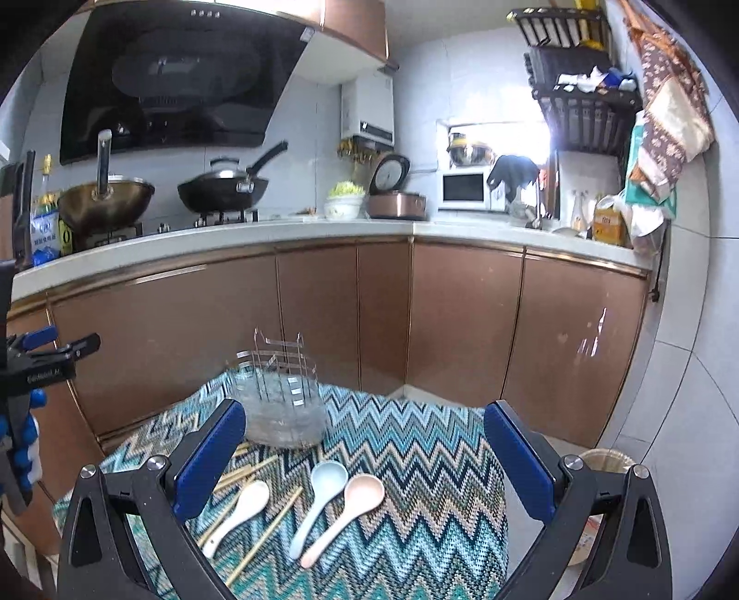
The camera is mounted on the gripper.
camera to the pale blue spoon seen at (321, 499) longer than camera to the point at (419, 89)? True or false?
False.
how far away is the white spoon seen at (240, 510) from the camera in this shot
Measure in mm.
Maybe 277 mm.
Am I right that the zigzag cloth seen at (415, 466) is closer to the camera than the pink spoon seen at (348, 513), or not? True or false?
False.
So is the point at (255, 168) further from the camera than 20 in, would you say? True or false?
True.
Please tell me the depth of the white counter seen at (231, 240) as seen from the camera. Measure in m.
It's 0.567 m away.
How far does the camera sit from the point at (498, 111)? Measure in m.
1.117 m.
